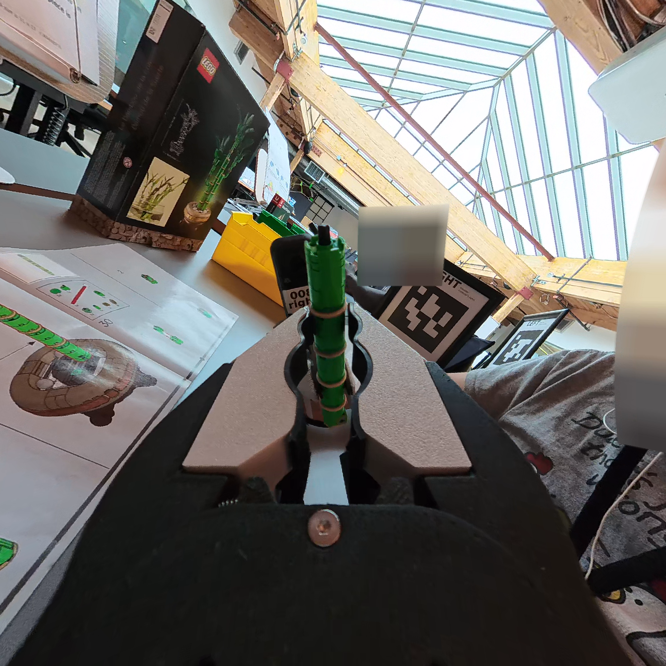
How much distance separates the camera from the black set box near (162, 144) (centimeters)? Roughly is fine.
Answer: 34 centimeters
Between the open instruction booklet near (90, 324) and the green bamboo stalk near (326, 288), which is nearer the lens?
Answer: The green bamboo stalk
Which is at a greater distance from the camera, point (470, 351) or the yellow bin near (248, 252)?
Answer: Point (470, 351)
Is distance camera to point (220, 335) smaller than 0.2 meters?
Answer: Nope
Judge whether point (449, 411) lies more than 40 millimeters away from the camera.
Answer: Yep
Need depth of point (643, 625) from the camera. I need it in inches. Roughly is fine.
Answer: 8 inches
